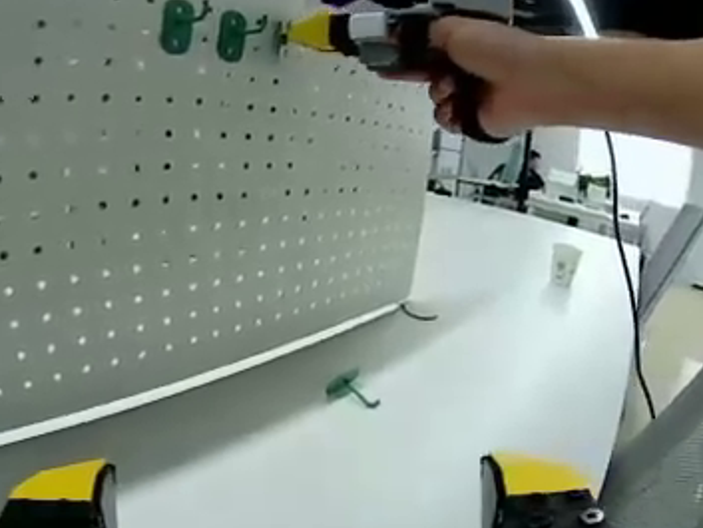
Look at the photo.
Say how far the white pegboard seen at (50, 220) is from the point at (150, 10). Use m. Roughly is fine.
0.17 meters

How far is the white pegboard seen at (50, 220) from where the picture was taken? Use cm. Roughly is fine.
23 centimeters

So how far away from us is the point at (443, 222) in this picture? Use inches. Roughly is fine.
54 inches

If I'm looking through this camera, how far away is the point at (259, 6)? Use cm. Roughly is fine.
31 centimeters

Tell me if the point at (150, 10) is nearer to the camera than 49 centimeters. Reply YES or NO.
YES

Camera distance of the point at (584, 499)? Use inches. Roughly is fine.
3 inches

